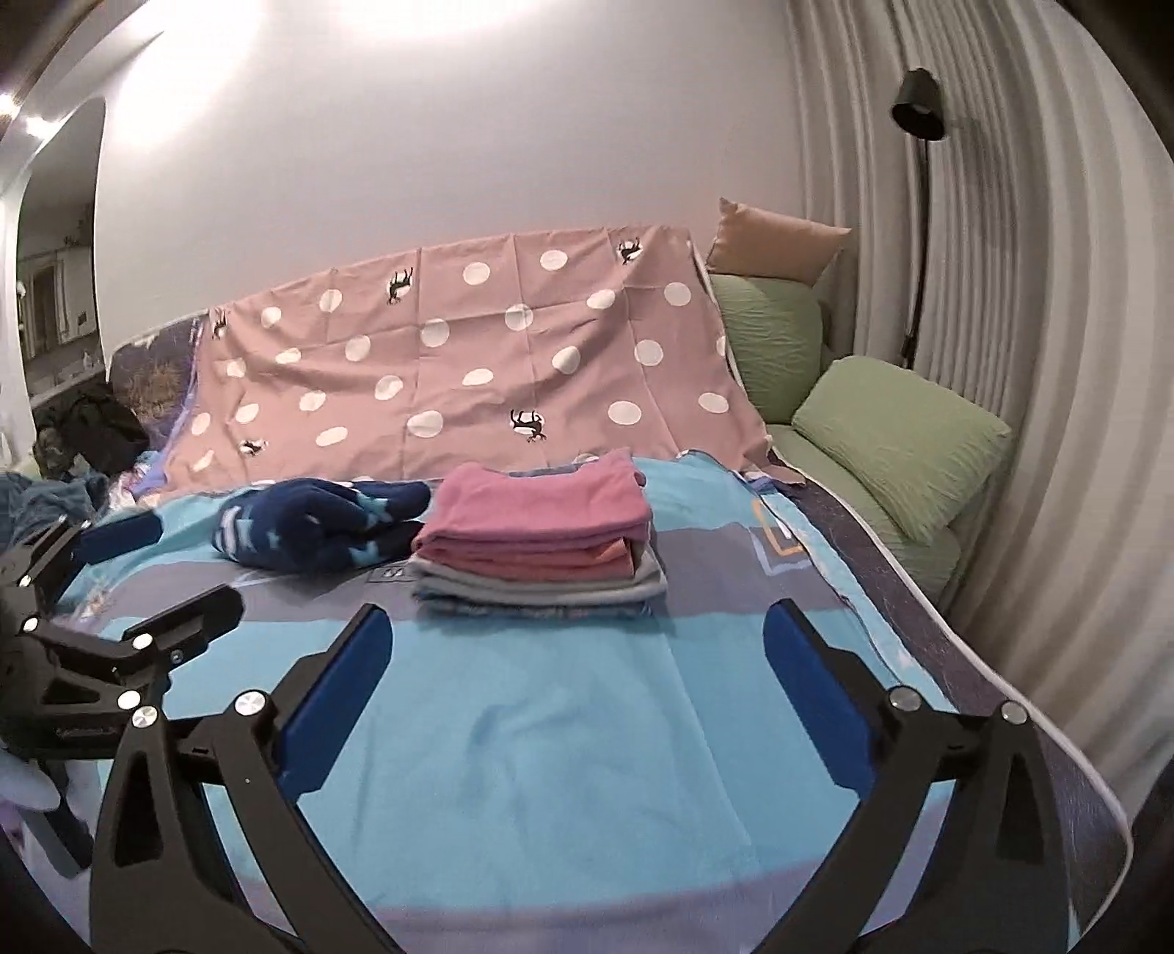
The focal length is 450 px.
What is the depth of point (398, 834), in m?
0.190
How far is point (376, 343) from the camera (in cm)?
99.3
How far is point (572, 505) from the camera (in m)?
0.420
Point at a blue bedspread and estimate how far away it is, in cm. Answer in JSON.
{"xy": [617, 783], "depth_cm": 23.8}
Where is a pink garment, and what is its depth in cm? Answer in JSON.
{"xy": [593, 505], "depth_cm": 42.3}
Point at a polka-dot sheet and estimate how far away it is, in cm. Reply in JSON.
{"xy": [540, 349], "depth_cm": 99.7}
